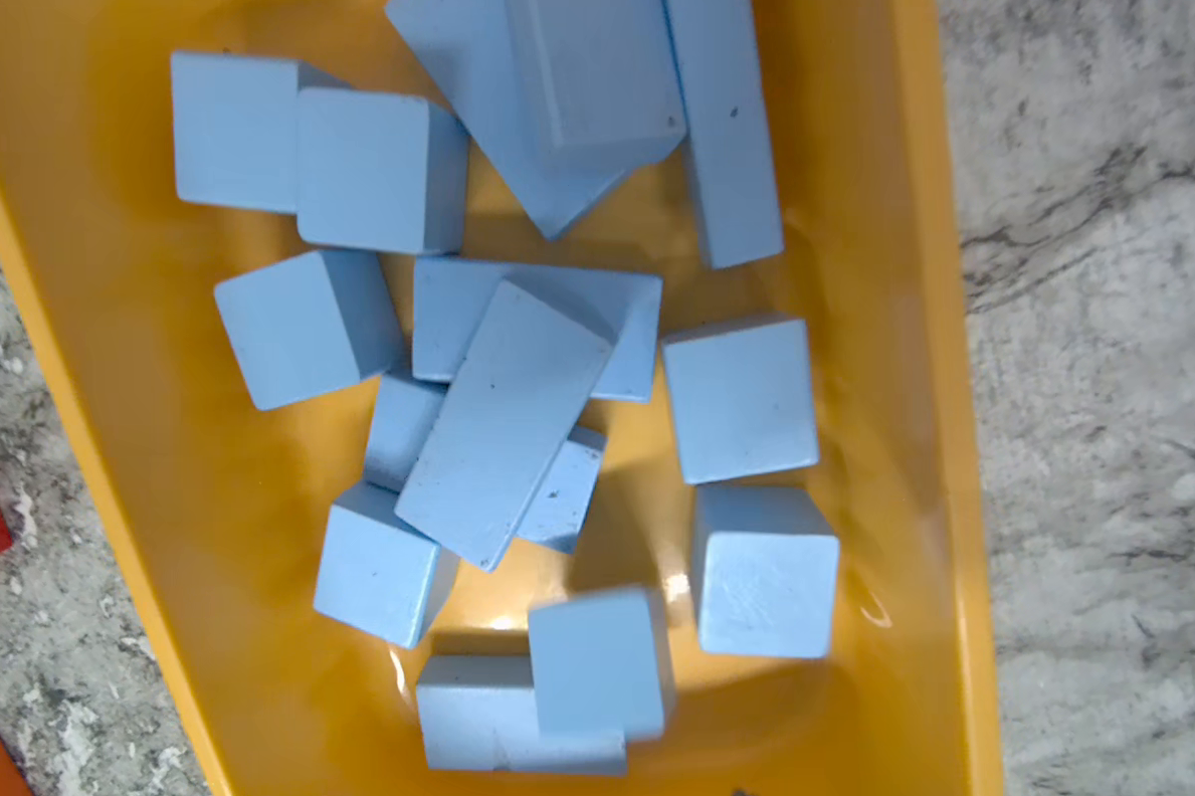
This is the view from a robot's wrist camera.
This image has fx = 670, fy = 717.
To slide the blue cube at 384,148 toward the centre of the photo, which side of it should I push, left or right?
left
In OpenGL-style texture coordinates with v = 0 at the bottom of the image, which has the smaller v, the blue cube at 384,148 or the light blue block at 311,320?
the light blue block
